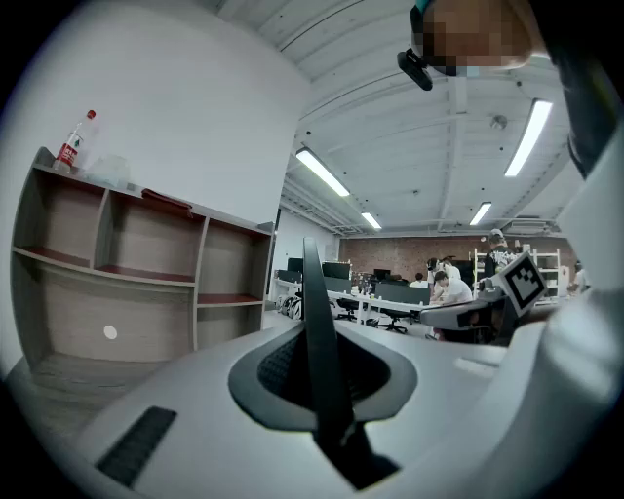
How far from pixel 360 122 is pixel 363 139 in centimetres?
29.0

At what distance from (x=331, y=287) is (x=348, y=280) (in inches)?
14.14

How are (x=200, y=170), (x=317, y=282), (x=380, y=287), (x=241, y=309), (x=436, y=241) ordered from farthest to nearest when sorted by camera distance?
(x=436, y=241)
(x=380, y=287)
(x=241, y=309)
(x=200, y=170)
(x=317, y=282)

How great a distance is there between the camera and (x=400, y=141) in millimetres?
1438

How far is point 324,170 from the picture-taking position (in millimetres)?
1903

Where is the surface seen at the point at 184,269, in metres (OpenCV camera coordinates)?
(-0.443, 0.069, 0.408)

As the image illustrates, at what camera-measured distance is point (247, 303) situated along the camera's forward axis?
51.5 centimetres

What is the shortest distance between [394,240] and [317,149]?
4110mm

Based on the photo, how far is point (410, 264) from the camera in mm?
4319

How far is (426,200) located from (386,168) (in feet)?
4.67

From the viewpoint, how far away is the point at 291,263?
12.001 ft

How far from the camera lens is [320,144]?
5.871ft

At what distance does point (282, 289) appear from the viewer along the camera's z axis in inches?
156.77

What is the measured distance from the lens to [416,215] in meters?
3.42

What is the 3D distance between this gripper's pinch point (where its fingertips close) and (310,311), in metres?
0.03

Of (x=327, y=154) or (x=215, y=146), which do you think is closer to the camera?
(x=215, y=146)

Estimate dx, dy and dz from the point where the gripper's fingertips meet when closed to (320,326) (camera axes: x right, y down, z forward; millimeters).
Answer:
(-4, -8, -29)

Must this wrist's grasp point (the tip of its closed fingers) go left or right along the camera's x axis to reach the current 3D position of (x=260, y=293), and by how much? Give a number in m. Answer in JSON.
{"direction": "left", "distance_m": 0.229}

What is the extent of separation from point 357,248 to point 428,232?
99.51 inches

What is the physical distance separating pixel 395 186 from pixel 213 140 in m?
2.88

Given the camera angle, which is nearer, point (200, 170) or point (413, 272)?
point (200, 170)

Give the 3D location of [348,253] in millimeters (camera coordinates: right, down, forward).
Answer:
(1316, 170, 5493)

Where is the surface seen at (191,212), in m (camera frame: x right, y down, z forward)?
(-0.375, -0.112, 0.368)

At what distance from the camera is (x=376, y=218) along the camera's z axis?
4177mm

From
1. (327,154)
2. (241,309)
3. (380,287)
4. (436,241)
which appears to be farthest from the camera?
(436,241)

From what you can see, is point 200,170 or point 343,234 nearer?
point 200,170

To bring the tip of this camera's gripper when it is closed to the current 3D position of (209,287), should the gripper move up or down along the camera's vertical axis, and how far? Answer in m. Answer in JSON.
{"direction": "down", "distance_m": 0.102}
